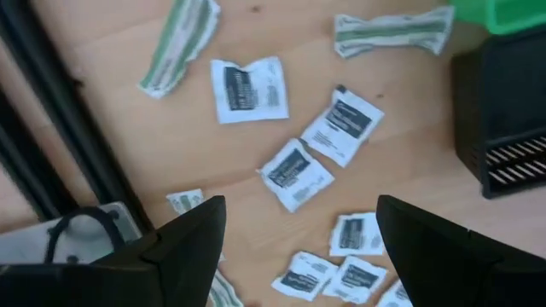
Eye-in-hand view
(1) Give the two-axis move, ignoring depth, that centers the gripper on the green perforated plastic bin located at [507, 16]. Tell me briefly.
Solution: Move 12 centimetres right and 8 centimetres up.
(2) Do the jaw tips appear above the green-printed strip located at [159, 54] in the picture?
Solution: No.
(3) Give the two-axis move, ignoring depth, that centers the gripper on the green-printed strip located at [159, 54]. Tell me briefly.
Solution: Move 10 centimetres left and 6 centimetres up.
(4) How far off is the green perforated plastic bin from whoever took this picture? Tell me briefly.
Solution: About 16 centimetres.
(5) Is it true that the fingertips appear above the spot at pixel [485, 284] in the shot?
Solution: Yes.
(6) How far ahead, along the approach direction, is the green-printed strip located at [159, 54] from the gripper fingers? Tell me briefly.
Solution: 12 centimetres or so.
